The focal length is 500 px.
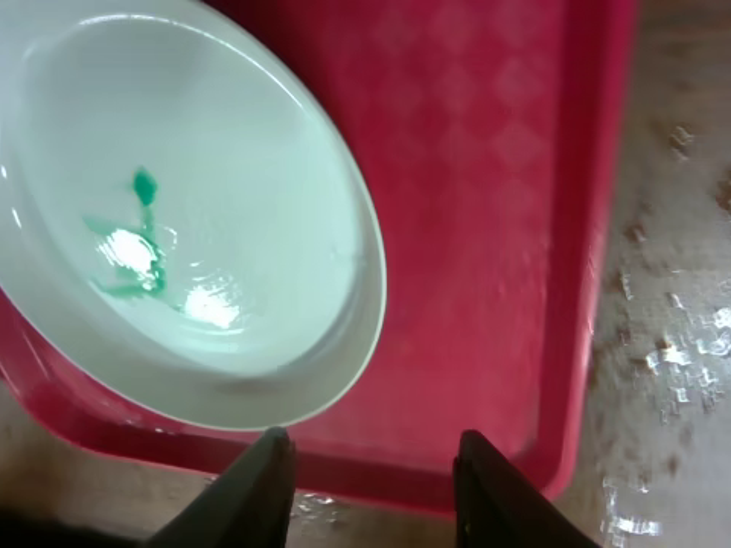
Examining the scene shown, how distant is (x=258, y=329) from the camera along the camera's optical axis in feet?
0.73

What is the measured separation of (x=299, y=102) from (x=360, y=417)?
0.15 m

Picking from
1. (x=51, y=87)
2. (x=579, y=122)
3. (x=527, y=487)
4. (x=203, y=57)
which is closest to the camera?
(x=527, y=487)

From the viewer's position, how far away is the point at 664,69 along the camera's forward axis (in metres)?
0.14

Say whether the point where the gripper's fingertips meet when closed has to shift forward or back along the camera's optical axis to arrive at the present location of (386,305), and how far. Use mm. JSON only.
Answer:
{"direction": "forward", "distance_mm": 95}

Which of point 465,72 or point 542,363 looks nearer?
point 465,72

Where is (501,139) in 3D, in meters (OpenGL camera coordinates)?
(0.043, 0.043, -0.156)

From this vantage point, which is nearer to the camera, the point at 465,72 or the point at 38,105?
the point at 465,72

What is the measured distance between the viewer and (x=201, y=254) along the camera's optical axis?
0.21 m

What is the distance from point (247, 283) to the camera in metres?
0.21

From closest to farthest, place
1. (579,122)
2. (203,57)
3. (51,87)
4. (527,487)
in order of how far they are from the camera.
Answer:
(527,487), (579,122), (203,57), (51,87)

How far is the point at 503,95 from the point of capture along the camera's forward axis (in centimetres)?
15.0

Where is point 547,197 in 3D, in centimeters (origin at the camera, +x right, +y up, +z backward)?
(6.0, 2.5, -16.1)

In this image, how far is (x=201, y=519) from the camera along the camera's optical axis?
0.06m

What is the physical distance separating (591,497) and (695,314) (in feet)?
0.34

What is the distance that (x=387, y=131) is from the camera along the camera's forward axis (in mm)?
165

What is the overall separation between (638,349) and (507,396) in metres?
0.05

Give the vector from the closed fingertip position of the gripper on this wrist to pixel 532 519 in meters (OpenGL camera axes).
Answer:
(0.020, 0.004, 0.034)

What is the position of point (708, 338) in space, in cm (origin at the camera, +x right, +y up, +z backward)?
(12.1, -2.3, -17.2)

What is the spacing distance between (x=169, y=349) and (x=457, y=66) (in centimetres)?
18.8

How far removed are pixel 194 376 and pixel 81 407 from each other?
10.3cm

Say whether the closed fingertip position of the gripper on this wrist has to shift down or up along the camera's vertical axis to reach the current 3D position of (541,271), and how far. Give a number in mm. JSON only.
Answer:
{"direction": "up", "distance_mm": 35}

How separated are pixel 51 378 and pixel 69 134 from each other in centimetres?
16.5

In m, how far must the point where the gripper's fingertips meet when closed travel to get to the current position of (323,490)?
0.17

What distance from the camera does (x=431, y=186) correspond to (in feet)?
0.56

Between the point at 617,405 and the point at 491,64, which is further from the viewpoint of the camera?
the point at 617,405

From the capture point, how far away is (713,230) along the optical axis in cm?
15.4
